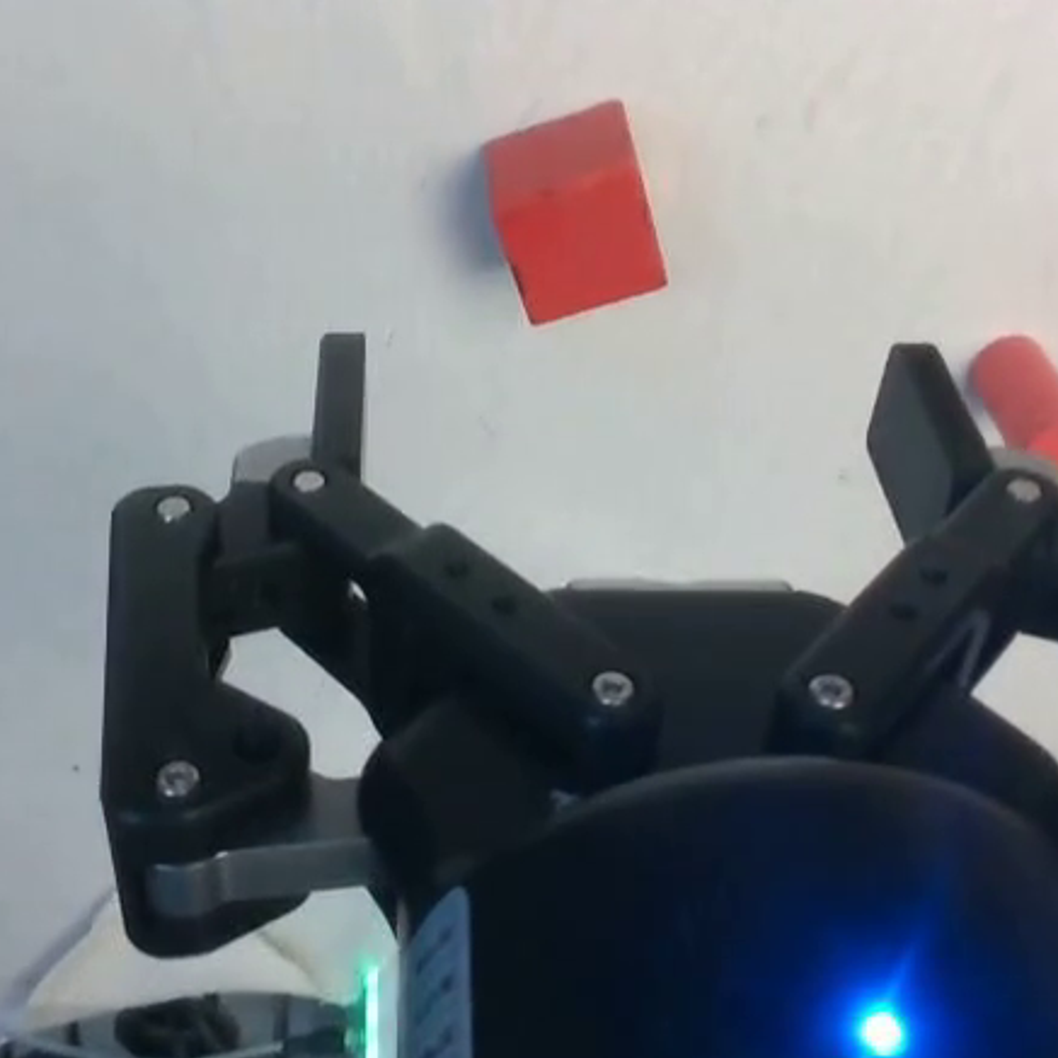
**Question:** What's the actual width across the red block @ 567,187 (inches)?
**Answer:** 1.9

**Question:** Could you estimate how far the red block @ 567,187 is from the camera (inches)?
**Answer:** 18.7

